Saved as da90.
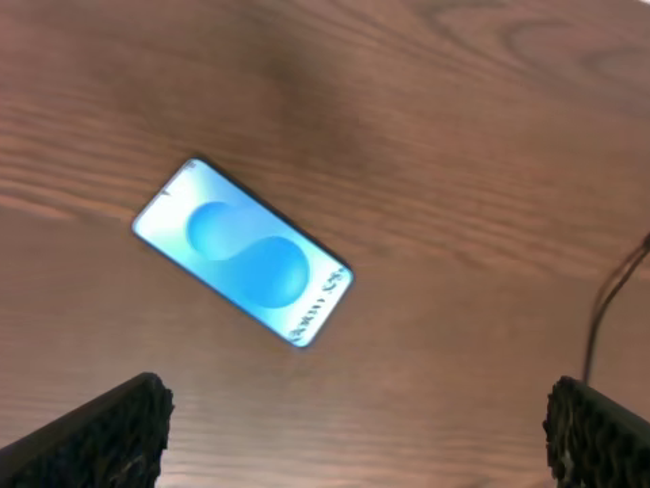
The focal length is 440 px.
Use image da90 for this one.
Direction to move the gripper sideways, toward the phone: left.
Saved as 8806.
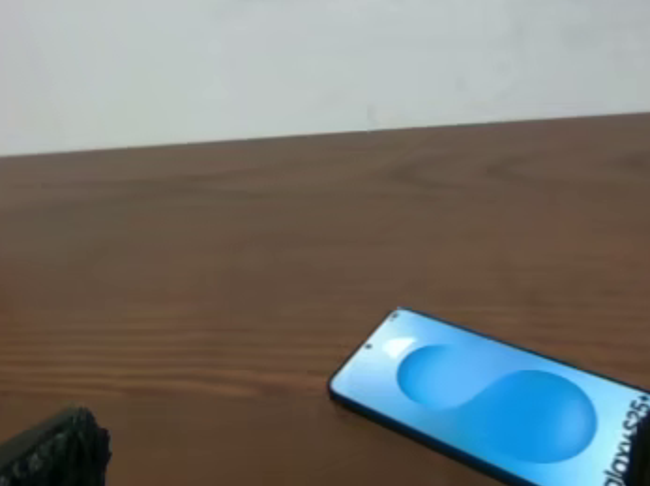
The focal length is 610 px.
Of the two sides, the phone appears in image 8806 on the right.
